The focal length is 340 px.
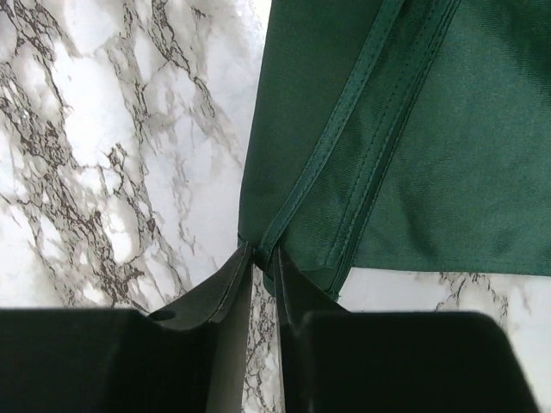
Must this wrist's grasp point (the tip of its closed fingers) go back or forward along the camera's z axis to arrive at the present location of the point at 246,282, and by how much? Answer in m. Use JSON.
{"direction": "back", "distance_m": 0.031}

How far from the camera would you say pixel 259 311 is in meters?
0.193

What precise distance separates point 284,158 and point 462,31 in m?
0.093

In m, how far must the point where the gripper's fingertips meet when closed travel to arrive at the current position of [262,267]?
0.015

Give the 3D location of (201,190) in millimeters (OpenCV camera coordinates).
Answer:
(-41, -11, 181)

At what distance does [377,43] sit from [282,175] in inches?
2.76

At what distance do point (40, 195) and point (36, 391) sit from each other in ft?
0.678

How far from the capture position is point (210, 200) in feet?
0.596

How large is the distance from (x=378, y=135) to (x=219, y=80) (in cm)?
8.1

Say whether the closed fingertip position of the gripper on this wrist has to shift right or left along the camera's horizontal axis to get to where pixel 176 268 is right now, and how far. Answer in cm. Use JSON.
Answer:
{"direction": "left", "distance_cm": 5.2}

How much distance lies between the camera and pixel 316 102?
0.500ft

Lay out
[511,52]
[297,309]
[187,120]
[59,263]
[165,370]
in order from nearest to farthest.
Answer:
[165,370]
[297,309]
[511,52]
[187,120]
[59,263]

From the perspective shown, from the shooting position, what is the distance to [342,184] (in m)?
0.161

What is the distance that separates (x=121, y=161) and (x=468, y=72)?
176 mm

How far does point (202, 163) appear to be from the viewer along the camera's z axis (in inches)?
6.98

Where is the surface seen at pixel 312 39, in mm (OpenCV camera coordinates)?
(15, -75, 146)

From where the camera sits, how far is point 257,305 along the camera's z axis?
19.2 cm

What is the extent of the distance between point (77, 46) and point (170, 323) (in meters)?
0.171

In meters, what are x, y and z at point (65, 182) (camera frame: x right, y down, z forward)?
(-0.122, -0.016, 0.192)

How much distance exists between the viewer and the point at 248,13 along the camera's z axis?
15.7 centimetres

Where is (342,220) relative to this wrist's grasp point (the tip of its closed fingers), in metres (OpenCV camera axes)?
(0.038, -0.014, 0.015)

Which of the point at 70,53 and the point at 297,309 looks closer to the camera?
the point at 297,309

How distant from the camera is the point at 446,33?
0.143 m

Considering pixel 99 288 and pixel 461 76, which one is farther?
pixel 99 288

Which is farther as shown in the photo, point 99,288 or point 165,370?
point 99,288

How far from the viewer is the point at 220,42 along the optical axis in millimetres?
162

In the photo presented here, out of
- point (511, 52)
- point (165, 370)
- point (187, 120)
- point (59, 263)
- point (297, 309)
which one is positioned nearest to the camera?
point (165, 370)
